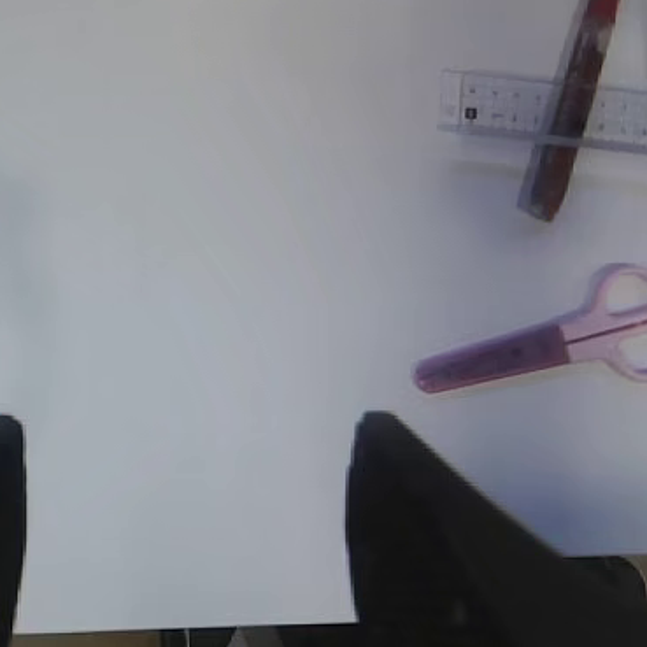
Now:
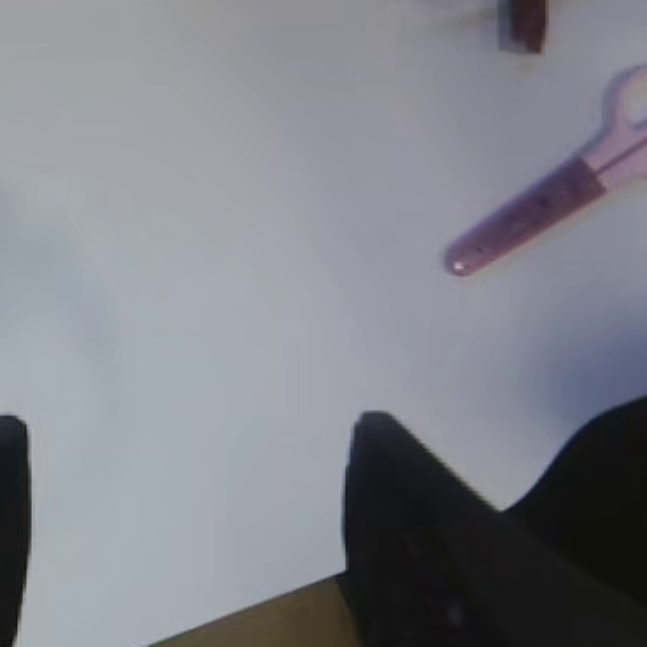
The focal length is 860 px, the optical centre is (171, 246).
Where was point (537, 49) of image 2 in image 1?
[549, 218]
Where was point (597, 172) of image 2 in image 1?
[567, 342]
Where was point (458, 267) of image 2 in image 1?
[423, 383]
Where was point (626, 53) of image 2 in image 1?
[622, 248]
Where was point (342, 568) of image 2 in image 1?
[232, 630]
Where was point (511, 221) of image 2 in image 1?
[483, 359]
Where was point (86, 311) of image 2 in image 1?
[77, 308]
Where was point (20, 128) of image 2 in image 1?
[75, 122]
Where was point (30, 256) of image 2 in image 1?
[43, 240]
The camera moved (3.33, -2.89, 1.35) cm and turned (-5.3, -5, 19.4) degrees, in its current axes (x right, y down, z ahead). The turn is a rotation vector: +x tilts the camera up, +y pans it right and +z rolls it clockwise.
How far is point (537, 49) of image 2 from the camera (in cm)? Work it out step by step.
Same point in image 1: (549, 218)
Lens distortion: small
With the camera's turn undone = (549, 218) rotated by (5.3, 5, -19.4) degrees = (600, -8)
Parallax in x = 600 - 537 = 63 px
Pixels from centre = 600 - 171 = 429 px
Depth = (focal length * move right - pixels from centre * move ahead) / parallax = (860 * 3.33 - 429 * 1.35) / 63 = (2863.8 - 579.15) / 63 = 2284.65 / 63 = 36.3 cm
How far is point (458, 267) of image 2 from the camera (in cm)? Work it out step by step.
Same point in image 1: (423, 383)
Lens distortion: small
With the camera's turn undone = (423, 383) rotated by (5.3, 5, -19.4) degrees = (523, 201)
Parallax in y = 201 - 267 = -66 px
Pixels from centre = 201 - 246 = -45 px
Depth = (focal length * move down - pixels from centre * move ahead) / parallax = (860 * (-2.89) - (-45) * 1.35) / (-66) = (-2485.4 - (-60.75)) / (-66) = -2424.65 / (-66) = 36.7 cm
